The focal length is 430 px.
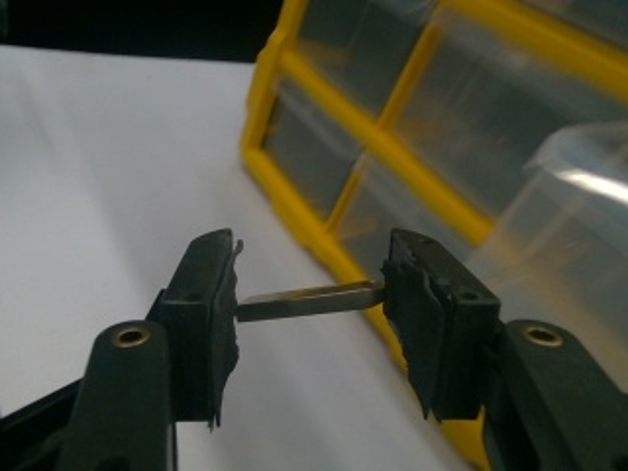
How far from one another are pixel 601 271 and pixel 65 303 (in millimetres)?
287

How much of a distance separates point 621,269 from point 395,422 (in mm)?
153

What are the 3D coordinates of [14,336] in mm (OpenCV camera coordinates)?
(-166, 56, 222)

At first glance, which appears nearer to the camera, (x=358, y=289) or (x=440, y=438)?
(x=358, y=289)

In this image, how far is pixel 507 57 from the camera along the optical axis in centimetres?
21.9

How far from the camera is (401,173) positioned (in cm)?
27.8

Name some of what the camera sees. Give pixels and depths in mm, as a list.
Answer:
- organizer (371, 138): 292 mm
- protruding drawer (607, 224): 203 mm
- thin grey metal strip (293, 303): 92 mm

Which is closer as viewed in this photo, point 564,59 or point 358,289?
point 358,289

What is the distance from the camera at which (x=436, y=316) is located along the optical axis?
0.08 metres

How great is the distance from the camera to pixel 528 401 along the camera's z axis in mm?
59

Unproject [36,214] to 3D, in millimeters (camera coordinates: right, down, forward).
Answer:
(-197, -15, 285)

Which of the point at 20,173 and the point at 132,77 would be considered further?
the point at 132,77

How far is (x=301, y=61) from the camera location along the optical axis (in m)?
0.34

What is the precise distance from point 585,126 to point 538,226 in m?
0.05

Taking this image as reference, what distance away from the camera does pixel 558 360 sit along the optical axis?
0.209ft

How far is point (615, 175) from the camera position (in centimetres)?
19.7

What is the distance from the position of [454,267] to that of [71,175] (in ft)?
1.09

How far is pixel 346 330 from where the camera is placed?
316mm
